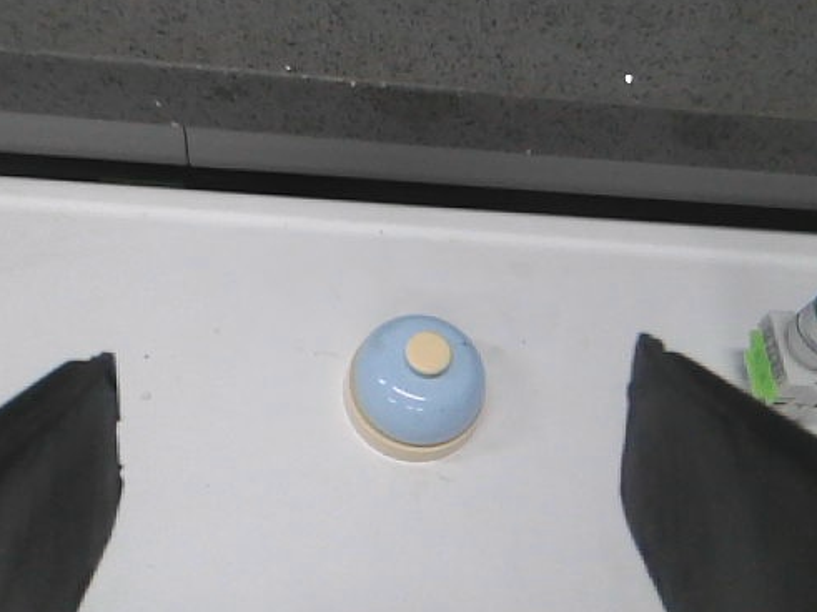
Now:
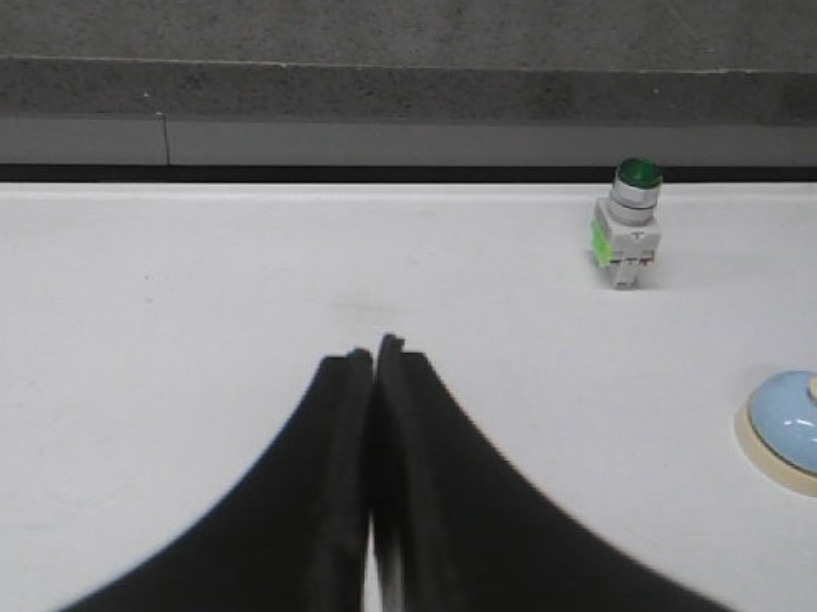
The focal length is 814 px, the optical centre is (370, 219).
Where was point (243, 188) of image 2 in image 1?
[286, 212]
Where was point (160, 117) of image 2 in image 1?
[178, 127]
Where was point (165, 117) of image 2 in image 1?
[184, 127]
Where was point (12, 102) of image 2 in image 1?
out of view
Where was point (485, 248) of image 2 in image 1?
[599, 340]
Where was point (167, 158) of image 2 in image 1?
[187, 160]
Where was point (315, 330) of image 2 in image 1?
[368, 470]
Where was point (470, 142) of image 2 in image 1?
[594, 174]
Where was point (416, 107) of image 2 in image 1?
[532, 142]
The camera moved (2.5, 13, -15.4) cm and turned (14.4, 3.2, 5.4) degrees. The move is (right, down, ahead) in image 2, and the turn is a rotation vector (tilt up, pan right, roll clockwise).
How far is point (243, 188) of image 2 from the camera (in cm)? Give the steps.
Match in image 1: (286, 212)
Lens distortion: small
Corrected for the turn = (286, 212) rotated by (-14.4, -3.2, -5.4) degrees = (246, 432)
Shift in y = 432 - 188 = 244 px
Pixels from centre = 432 - 219 = 213 px
Depth = (focal length * move down - pixels from centre * move ahead) / shift = (814 * 13 - 213 * (-15.4)) / 244 = (10582 - (-3280.2)) / 244 = 13862.2 / 244 = 56.8 cm
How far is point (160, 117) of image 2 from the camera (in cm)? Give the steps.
Match in image 1: (178, 127)
Lens distortion: small
Corrected for the turn = (178, 127) rotated by (-14.4, -3.2, -5.4) degrees = (130, 354)
Shift in y = 354 - 117 = 237 px
Pixels from centre = 354 - 219 = 135 px
Depth = (focal length * move down - pixels from centre * move ahead) / shift = (814 * 13 - 135 * (-15.4)) / 237 = (10582 - (-2079)) / 237 = 12661 / 237 = 53.4 cm
